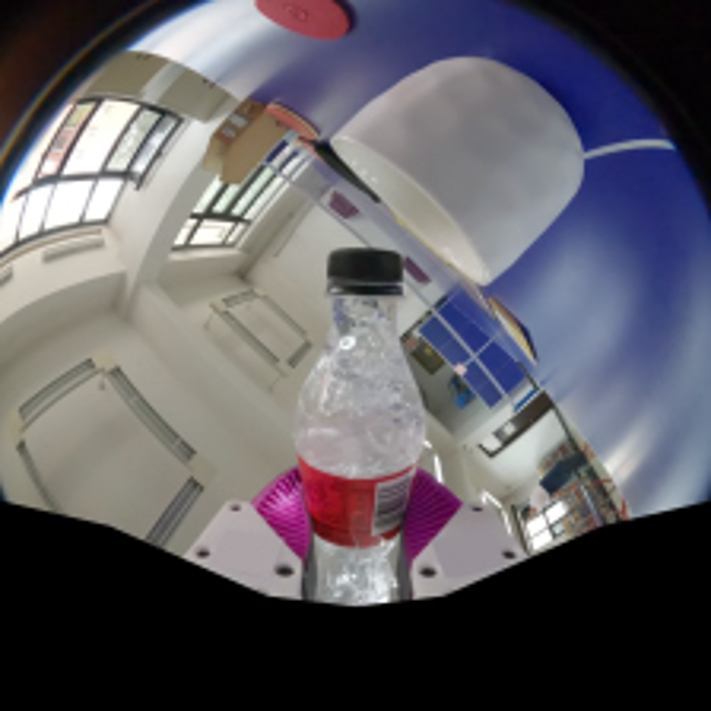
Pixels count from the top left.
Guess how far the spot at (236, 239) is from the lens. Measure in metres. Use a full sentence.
The distance between the lens and the spot at (236, 239) is 5.493 metres.

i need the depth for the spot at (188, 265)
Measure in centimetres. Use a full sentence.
Along the camera's viewing axis, the spot at (188, 265) is 402.4 centimetres out.

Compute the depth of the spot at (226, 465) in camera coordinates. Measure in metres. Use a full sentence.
The camera is separated from the spot at (226, 465) by 2.842 metres.

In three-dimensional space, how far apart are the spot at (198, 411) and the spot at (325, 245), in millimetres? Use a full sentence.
A straight line from the spot at (198, 411) to the spot at (325, 245) would be 4615 millimetres long.

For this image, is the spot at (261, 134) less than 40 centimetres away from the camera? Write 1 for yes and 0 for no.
0

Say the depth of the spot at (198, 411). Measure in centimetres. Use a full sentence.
The distance between the lens and the spot at (198, 411) is 304.4 centimetres.

